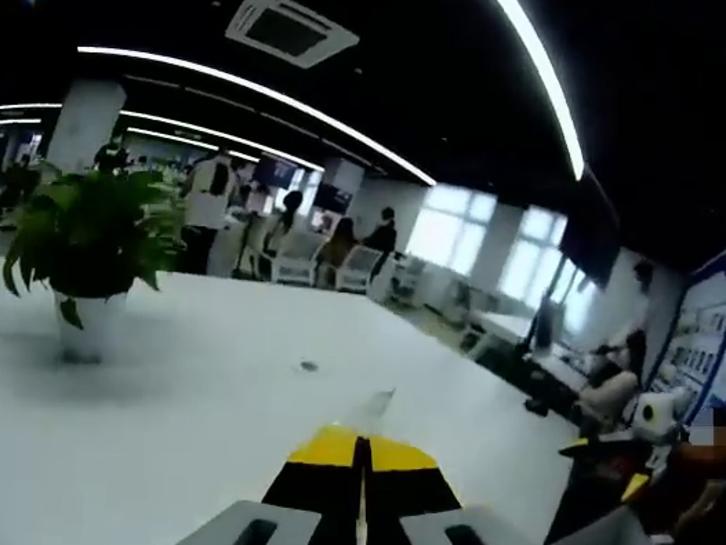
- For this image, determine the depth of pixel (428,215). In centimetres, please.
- ~571.1 centimetres.
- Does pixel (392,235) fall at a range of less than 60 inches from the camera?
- Nope.
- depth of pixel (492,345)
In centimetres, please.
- ~223.4 centimetres.
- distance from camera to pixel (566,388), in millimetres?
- ~786 millimetres.
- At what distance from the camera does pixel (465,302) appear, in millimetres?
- ~4781 millimetres.
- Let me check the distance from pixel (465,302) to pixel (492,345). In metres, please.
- ~2.636 metres.
